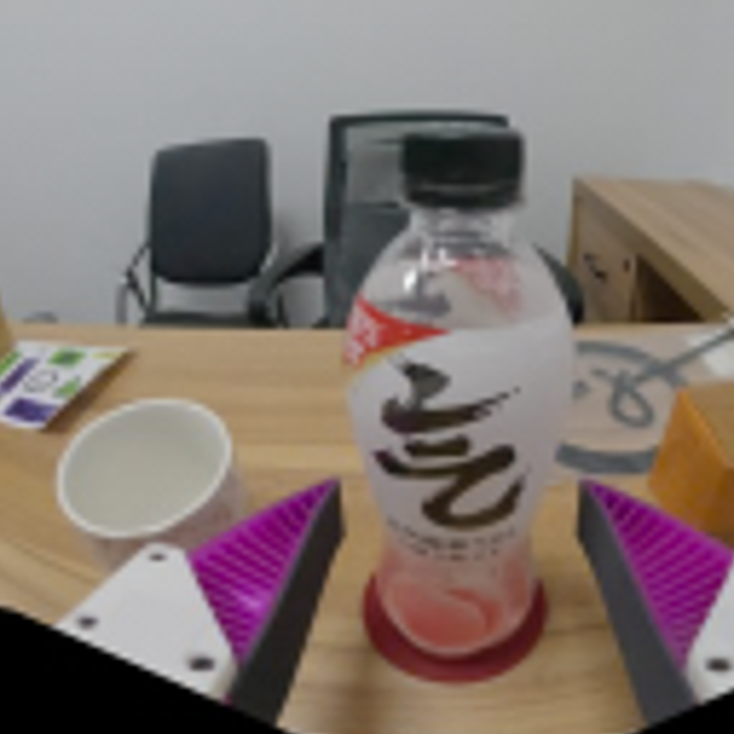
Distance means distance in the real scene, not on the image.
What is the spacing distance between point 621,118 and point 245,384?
1.44 m

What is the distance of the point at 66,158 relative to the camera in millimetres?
1503

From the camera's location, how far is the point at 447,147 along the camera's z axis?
0.10m

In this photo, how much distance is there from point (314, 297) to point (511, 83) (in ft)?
2.96

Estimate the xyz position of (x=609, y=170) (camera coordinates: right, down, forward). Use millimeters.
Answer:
(749, -610, 1367)

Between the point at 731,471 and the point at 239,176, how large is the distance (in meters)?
1.28

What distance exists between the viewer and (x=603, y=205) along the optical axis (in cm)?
88.2

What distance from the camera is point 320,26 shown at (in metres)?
1.23

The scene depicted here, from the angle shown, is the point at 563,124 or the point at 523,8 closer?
the point at 523,8

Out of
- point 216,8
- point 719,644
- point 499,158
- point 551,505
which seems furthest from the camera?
point 216,8

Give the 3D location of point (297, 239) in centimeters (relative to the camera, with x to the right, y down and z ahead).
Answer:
(-23.3, -40.3, 159.8)

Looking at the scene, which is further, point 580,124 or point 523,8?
point 580,124

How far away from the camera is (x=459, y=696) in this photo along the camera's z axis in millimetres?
185

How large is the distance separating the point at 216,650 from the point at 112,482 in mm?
187

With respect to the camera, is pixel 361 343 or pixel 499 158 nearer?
pixel 499 158

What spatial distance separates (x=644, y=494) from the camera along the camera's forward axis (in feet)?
0.88

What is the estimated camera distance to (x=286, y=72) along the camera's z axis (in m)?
1.32

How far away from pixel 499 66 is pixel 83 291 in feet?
5.65

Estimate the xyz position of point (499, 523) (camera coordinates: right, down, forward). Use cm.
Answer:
(3.8, 4.8, 14.3)

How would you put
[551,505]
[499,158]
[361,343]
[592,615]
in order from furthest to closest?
[551,505] > [592,615] > [361,343] > [499,158]

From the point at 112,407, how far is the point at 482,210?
0.38m

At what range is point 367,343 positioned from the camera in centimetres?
12.7

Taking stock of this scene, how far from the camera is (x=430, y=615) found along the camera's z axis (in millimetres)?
176
